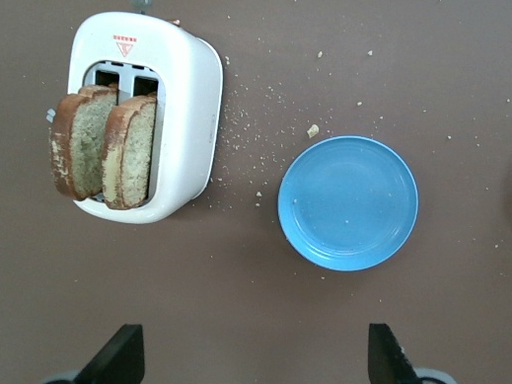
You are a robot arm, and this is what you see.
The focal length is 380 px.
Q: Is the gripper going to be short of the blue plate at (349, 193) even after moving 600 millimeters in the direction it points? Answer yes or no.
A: No.
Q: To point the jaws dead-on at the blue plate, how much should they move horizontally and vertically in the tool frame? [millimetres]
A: Right: 109 millimeters; up: 18 millimeters.
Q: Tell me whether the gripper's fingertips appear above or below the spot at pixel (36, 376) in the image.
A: Above.
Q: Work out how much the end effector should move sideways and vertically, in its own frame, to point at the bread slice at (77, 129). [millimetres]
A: Left: 174 millimeters; up: 98 millimeters.
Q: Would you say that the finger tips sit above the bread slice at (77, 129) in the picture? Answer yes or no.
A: No.
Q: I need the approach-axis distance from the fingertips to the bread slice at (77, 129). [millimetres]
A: 187 millimeters.
